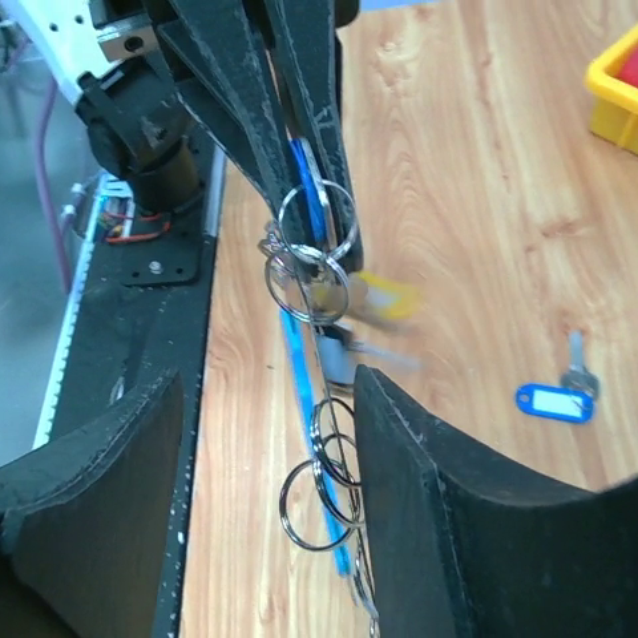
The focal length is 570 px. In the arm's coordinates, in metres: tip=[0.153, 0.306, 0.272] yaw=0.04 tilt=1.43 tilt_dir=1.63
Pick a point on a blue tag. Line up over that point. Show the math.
Blue tag: pixel (545, 402)
Where the gripper would land: (321, 552)
Gap right in the image ≈ 0.156 m
Gap up in the image ≈ 0.088 m
Image right, in the arm's axes = (cos(yaw), sin(yaw)) = (cos(0.04), sin(0.04)) = (0.999, 0.040)
Image up, in the arm's axes = (-sin(yaw), cos(yaw)) = (-0.040, 0.999)
Move = gap right × image right + gap up × image up = 0.156 × (0.999, 0.040) + 0.088 × (-0.040, 0.999) = (0.152, 0.094) m
Goal = tip + move = (0.153, 0.306) + (0.152, 0.094) = (0.305, 0.400) m
Length of the move = √(0.152² + 0.094²) = 0.179 m
Lined up before the move (within 0.02 m)? 0.179 ≥ 0.02, so no
